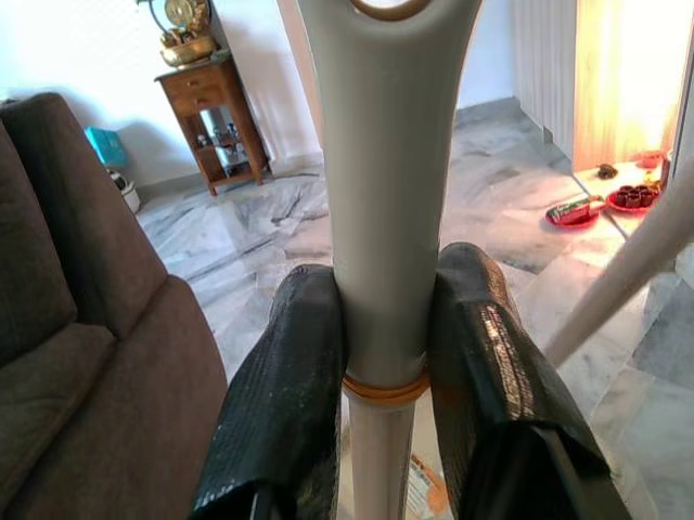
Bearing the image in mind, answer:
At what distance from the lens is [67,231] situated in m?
0.745

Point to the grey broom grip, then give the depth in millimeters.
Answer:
[385, 216], 73 millimeters

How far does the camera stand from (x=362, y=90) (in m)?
0.063

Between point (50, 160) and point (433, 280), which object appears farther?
point (50, 160)

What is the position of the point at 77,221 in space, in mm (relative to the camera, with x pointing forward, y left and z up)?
(751, 466, 65)

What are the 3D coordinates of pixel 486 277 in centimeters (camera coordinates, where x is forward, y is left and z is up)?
(8.3, -2.6, -0.4)

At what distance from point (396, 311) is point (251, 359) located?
3.0 cm

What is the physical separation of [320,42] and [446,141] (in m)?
0.024

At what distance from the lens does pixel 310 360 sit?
65 mm

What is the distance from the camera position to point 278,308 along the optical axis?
0.081 meters

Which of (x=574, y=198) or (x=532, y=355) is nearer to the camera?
(x=532, y=355)

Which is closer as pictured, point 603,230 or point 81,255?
point 81,255

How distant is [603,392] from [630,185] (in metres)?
0.767

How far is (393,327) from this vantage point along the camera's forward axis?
87 millimetres

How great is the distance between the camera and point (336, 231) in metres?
0.081

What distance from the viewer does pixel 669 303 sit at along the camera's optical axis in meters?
1.006

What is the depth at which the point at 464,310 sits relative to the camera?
0.074m

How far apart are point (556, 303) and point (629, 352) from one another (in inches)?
8.03
